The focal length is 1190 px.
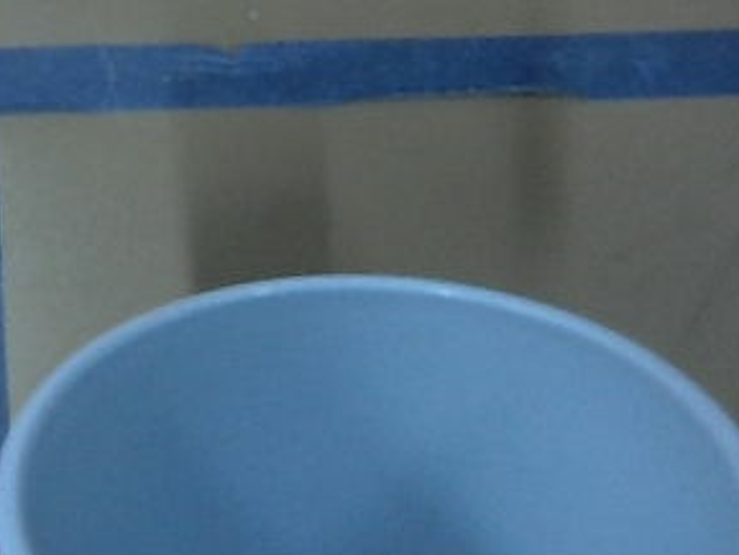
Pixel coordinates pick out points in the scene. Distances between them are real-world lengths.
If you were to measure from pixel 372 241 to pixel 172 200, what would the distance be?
3.0 centimetres

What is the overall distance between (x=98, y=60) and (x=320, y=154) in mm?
35

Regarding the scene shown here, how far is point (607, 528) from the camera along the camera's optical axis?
16.3 cm

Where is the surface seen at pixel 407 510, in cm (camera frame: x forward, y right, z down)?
(17.1, 0.5, 3.2)

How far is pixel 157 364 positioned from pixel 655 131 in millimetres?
80

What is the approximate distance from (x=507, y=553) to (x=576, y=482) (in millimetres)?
20

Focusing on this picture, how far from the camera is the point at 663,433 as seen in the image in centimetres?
17.7

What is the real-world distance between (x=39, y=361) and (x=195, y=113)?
4.5cm

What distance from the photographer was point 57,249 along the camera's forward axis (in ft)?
0.576

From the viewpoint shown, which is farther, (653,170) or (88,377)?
(653,170)

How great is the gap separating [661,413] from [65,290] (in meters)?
0.089

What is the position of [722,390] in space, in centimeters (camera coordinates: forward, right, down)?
(19.1, 5.4, 1.7)

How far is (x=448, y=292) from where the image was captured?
0.174 m

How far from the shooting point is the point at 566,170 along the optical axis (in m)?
0.179

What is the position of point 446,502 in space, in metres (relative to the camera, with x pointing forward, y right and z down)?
(0.170, 0.010, 0.031)

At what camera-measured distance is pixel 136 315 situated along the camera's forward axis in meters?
0.178

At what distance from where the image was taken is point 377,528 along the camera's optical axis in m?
0.172

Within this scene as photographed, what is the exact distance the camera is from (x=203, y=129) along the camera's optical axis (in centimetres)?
17.2

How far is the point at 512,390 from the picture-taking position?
0.171 m
